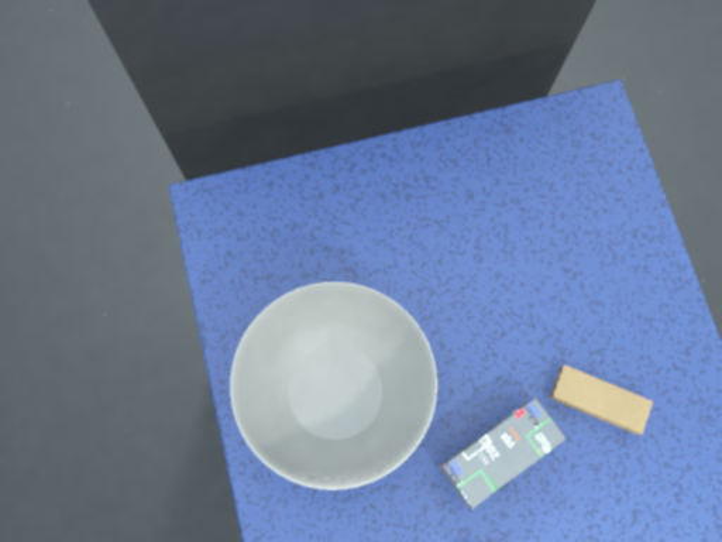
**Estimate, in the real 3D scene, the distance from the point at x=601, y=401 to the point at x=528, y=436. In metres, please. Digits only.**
0.100

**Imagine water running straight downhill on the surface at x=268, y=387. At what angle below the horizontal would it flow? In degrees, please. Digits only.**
40

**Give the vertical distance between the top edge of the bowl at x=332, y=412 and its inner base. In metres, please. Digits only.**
0.082

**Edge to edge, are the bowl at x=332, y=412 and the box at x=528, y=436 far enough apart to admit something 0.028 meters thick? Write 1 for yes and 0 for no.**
1

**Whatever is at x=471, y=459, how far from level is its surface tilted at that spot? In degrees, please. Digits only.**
0

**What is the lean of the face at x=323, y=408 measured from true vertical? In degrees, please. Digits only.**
90

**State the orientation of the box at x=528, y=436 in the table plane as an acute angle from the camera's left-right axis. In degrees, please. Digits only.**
35

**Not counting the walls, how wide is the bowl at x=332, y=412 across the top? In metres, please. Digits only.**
0.202

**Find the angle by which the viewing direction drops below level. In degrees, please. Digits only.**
75

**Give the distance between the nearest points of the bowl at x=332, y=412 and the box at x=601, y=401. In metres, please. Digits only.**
0.143

